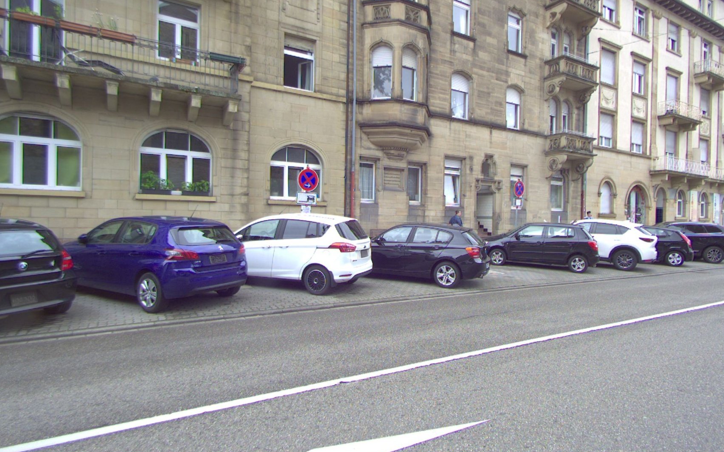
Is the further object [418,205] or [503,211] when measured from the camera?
[503,211]

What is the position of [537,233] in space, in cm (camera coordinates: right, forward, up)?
(629, 1498, -26)

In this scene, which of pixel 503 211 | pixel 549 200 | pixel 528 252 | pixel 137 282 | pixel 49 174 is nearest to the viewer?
pixel 137 282

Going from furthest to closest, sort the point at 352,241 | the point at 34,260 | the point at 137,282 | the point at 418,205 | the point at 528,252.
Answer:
the point at 418,205 → the point at 528,252 → the point at 352,241 → the point at 137,282 → the point at 34,260

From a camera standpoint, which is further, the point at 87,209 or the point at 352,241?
the point at 87,209

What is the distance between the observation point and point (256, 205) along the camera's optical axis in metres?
13.9

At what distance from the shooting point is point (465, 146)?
18.7 meters

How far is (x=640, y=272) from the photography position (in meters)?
13.6

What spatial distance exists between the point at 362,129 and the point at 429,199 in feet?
13.7

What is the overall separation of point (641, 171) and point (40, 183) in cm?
3078

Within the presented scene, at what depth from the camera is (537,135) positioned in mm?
21154

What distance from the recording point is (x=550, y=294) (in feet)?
29.7

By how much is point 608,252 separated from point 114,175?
16.1m

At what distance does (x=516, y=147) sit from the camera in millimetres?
20406

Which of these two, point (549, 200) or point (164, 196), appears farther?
point (549, 200)

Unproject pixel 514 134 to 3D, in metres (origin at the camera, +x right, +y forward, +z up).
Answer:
(7.42, 20.25, 4.30)

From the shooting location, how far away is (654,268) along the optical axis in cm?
1455

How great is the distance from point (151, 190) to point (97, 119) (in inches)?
85.7

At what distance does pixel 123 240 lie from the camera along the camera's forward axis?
721 cm

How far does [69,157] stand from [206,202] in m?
3.62

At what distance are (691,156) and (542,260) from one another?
23476 millimetres

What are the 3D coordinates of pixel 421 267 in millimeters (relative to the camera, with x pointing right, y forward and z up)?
(1429, 10104, -958)

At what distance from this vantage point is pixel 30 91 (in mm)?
10365
